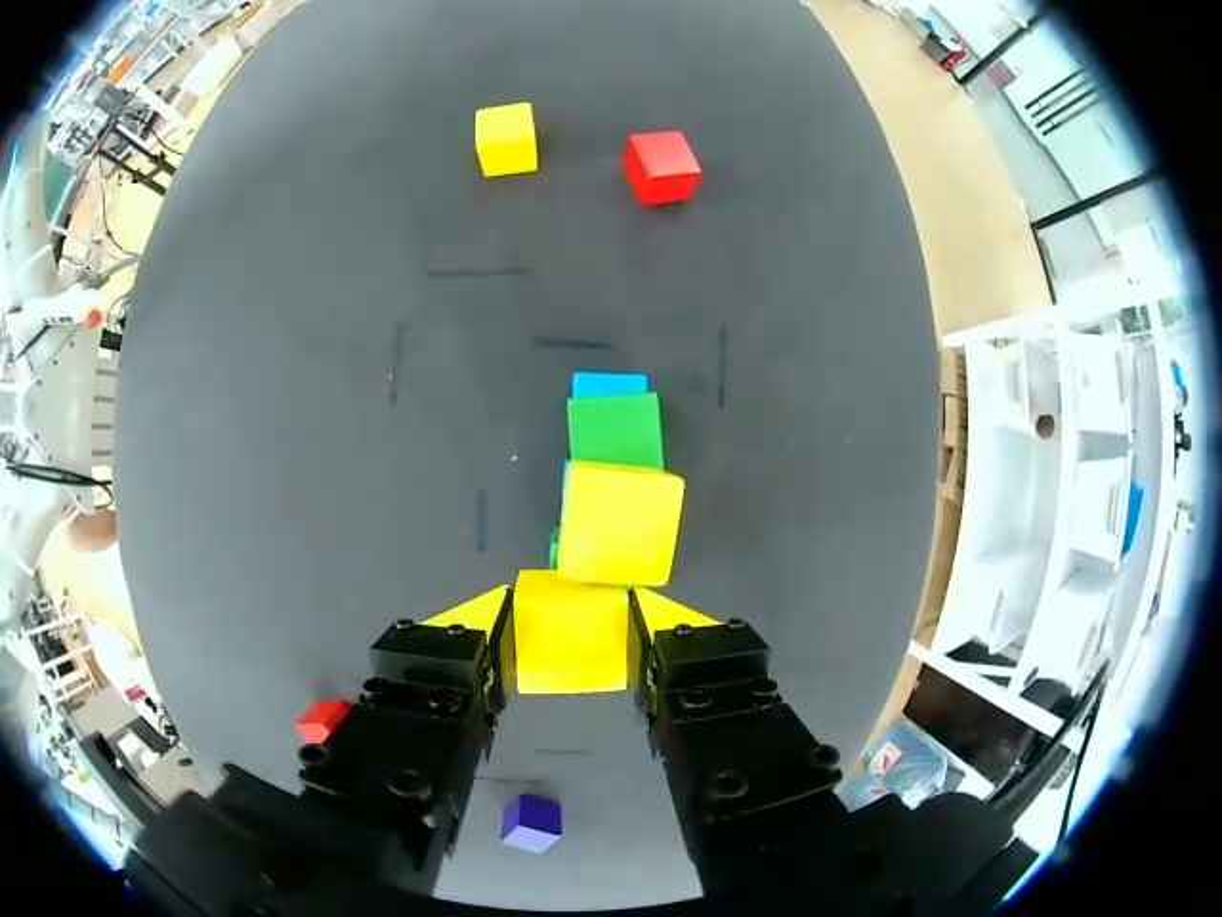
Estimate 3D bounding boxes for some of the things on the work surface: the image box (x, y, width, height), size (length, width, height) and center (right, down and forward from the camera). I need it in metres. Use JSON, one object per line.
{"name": "red cube", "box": [622, 130, 81, 76], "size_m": [0.035, 0.033, 0.029], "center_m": [0.027, -0.150, 0.172]}

